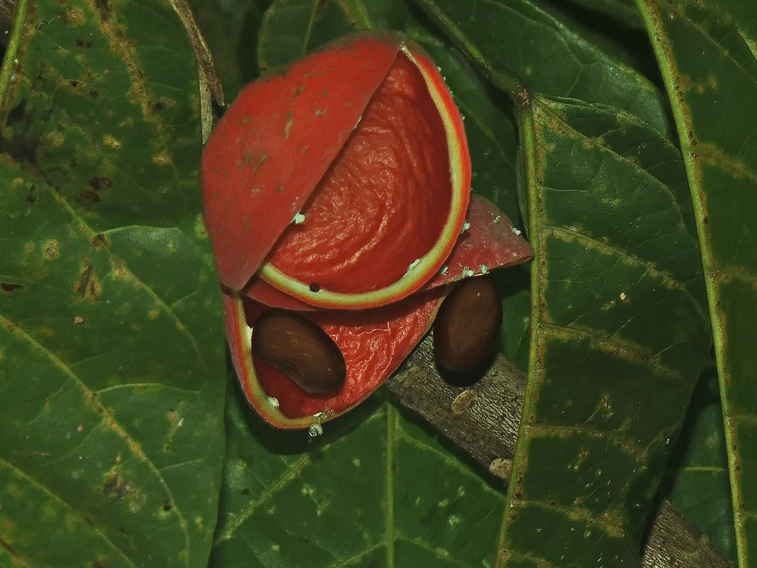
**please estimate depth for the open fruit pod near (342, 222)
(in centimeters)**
26.0 centimeters

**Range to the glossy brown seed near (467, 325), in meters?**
0.262 meters

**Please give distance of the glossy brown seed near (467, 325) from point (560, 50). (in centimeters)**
6.0 centimeters

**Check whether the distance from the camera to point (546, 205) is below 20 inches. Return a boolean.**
True

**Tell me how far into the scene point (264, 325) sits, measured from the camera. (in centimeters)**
25.6 centimeters

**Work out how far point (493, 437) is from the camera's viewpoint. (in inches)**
10.1 inches

